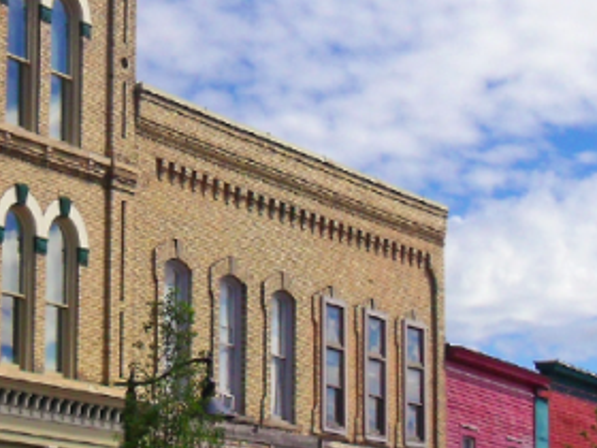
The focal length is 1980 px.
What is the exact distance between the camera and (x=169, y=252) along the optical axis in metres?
37.2

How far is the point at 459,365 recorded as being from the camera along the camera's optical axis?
4832cm

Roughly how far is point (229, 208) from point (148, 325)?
9128 mm

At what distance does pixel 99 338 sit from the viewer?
34227 mm

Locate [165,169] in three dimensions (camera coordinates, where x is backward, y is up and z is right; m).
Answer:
(-37.26, 1.02, -2.51)

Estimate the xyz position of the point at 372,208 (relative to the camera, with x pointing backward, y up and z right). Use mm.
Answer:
(-44213, 355, 1633)

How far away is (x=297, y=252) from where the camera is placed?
41426 mm

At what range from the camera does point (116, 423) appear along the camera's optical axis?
1345 inches

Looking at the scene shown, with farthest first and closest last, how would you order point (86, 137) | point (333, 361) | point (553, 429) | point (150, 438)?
point (553, 429) → point (333, 361) → point (86, 137) → point (150, 438)

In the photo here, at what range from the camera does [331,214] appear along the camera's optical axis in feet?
140

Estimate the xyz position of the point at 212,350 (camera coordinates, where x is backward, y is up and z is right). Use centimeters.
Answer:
(-3695, -237, -161)

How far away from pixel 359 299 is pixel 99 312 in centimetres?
1043

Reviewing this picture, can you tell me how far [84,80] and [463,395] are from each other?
57.1 feet

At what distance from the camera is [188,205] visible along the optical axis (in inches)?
1496

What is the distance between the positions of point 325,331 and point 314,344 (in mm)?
535

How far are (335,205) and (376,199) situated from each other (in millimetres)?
1803

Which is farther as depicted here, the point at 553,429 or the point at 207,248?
the point at 553,429

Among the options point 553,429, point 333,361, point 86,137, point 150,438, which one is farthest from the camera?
point 553,429

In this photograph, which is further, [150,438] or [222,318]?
[222,318]

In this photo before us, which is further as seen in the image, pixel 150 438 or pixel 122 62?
pixel 122 62

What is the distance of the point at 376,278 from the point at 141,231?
9408 millimetres

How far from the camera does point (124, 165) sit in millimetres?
35020

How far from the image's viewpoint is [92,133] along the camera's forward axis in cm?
3457
